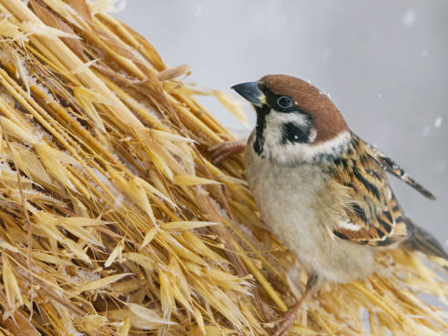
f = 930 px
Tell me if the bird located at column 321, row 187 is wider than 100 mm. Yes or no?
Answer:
No
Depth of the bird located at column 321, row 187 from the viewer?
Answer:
34.2 cm
